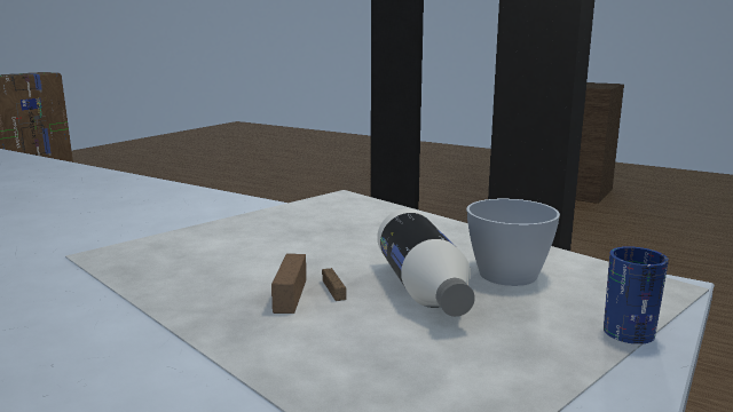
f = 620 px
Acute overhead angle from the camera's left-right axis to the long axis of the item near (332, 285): 72 degrees
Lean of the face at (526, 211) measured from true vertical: 8 degrees
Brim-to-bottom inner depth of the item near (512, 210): 0.06 metres
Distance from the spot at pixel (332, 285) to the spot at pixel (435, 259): 0.11 metres
